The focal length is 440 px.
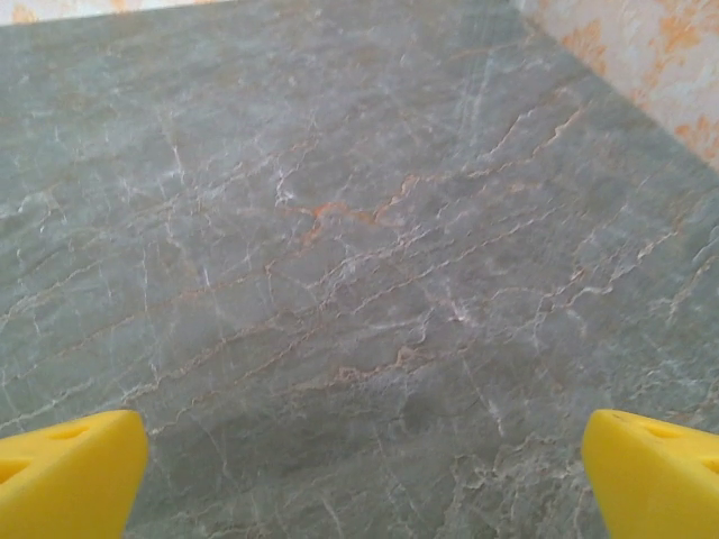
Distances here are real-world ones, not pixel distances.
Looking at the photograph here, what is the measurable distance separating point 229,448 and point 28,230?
5.77 inches

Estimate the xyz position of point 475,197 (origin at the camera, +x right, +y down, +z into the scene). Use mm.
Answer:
(55, -34, 217)

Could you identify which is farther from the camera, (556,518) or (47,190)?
(47,190)

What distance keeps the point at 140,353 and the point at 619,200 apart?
227 millimetres

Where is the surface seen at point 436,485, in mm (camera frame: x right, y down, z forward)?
(23, 69, 137)

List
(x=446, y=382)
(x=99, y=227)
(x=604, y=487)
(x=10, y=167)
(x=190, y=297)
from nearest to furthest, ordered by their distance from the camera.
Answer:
(x=604, y=487), (x=446, y=382), (x=190, y=297), (x=99, y=227), (x=10, y=167)

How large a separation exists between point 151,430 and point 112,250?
0.288 ft

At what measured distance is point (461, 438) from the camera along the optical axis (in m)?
0.146

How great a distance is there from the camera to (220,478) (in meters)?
0.137

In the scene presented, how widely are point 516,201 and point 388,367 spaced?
0.110 meters

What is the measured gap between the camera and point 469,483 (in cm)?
13.7

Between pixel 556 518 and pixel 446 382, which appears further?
pixel 446 382

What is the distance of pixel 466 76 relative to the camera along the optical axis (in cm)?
28.8

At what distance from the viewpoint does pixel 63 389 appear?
0.155 meters

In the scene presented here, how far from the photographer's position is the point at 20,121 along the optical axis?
0.828ft

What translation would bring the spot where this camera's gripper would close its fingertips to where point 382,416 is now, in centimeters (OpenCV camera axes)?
(0.6, 1.6, 5.7)

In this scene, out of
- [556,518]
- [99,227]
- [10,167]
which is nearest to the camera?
[556,518]

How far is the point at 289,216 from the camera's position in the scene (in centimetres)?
20.8

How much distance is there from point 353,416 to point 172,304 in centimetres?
8.6

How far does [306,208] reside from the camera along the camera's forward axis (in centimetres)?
21.1

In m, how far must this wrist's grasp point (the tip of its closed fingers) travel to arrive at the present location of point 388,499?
0.055

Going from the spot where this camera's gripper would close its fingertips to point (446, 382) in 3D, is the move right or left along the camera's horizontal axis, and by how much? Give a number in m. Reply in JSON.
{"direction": "right", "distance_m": 0.029}

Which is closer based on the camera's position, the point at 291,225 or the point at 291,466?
the point at 291,466

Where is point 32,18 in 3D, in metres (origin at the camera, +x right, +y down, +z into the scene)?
(-0.260, -0.194, 0.342)

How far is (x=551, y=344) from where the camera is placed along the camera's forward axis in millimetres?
168

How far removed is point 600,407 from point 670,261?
8.5 cm

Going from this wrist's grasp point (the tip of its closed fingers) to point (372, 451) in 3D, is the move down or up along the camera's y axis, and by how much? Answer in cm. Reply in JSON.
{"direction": "down", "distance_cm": 2.6}
